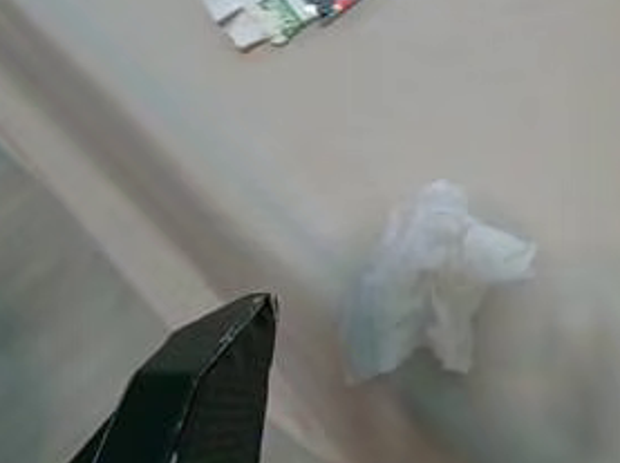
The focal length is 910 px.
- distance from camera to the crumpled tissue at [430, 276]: 31.6 cm
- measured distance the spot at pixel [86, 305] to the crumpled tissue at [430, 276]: 61.4 cm
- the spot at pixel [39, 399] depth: 86.6 cm
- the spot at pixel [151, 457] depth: 8.0 cm
